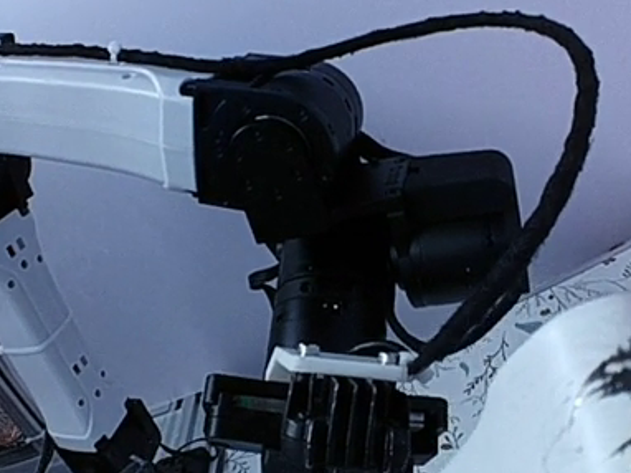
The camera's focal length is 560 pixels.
I'd like the distance from the camera to the surface at (35, 91). Answer: about 262 mm
Need depth of the surface at (359, 81) from the camera. Answer: about 557 mm
Distance from camera to the surface at (204, 139): does it exceed 540 mm? Answer: no
In this picture, how far from the camera is the surface at (141, 318)? Answer: about 664 mm
What's the depth of the surface at (175, 442) in this frame? Answer: about 627 mm
Tell me which of the surface at (453, 288) and the surface at (98, 275) is more distant from the lens. Answer: the surface at (98, 275)
